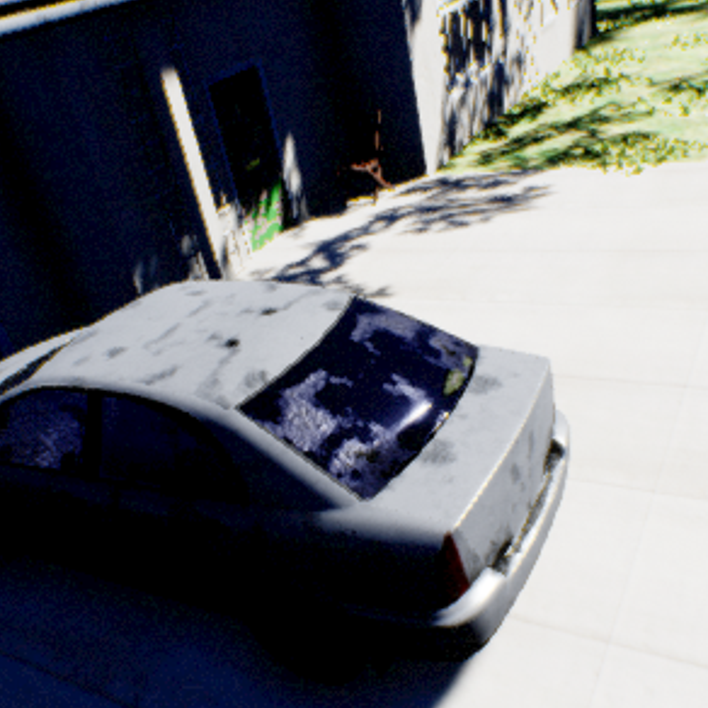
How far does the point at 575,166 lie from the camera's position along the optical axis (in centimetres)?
1094

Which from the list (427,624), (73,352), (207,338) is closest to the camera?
(427,624)

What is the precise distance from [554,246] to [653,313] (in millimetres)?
1962

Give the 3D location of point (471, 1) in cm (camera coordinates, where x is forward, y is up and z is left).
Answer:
(1283, 567, -189)

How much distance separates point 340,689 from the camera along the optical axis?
403cm

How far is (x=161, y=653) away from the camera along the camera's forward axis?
448 cm

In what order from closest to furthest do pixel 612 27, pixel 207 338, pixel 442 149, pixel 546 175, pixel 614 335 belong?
pixel 207 338 → pixel 614 335 → pixel 546 175 → pixel 442 149 → pixel 612 27

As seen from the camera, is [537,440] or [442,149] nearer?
[537,440]

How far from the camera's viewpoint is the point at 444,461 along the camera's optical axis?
3.68 meters

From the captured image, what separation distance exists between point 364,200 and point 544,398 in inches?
301

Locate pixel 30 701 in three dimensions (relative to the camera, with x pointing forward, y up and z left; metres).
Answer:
(4.34, -2.01, 1.86)

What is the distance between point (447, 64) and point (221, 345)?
393 inches

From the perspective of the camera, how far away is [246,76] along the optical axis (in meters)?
9.96

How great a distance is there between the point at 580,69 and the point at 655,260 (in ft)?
32.4

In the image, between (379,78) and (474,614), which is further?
(379,78)

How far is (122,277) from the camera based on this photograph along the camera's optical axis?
853 cm

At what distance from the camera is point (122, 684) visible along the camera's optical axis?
4329mm

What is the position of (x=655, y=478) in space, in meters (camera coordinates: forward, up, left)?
(5.02, -0.81, -1.94)

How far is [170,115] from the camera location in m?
7.09

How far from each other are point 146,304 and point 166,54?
119 inches

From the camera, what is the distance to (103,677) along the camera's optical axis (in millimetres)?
4404

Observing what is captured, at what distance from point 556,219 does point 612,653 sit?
6.29 metres

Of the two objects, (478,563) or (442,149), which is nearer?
(478,563)
